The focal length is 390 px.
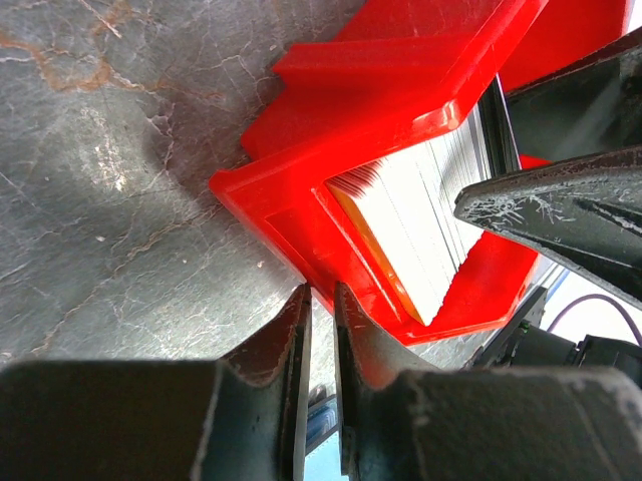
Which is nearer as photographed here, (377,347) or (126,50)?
(377,347)

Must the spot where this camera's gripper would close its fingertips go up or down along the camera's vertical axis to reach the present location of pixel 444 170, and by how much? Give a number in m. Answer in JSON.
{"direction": "up", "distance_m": 0.045}

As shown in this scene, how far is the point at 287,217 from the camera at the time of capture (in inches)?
4.55

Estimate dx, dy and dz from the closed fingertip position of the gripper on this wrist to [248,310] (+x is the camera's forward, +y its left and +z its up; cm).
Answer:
(1.8, 3.1, -0.9)

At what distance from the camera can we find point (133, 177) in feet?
0.39

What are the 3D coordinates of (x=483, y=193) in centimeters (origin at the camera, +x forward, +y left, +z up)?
(12.6, -5.0, 1.5)

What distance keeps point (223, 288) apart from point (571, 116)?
0.15 m

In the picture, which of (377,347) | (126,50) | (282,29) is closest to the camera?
(377,347)

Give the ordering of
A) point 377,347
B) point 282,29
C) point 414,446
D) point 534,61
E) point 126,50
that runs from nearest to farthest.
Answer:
point 414,446 < point 377,347 < point 126,50 < point 282,29 < point 534,61

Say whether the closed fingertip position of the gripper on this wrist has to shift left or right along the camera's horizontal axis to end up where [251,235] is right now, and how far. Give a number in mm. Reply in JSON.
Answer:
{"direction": "left", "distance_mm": 28}

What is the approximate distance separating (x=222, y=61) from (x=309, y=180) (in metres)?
0.06

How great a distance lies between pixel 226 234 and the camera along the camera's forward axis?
0.15 m

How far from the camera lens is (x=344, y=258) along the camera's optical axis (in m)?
0.13

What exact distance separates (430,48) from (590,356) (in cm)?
42.9

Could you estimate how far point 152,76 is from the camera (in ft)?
0.38

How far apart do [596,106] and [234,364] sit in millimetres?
157

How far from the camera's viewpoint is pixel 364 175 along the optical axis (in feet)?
0.37

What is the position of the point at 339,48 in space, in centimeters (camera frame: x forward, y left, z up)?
(12.4, -0.4, 6.1)

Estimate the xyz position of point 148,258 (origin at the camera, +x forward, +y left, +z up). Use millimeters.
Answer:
(129, 59, -5)

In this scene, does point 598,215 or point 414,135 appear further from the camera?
point 598,215

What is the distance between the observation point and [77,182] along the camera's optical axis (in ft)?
0.36

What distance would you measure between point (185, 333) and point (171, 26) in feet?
0.34

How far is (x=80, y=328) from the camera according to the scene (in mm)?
120

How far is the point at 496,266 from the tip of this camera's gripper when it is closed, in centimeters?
8.2

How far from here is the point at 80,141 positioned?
4.19 inches

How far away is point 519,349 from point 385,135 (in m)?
0.44

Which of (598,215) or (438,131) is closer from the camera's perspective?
(438,131)
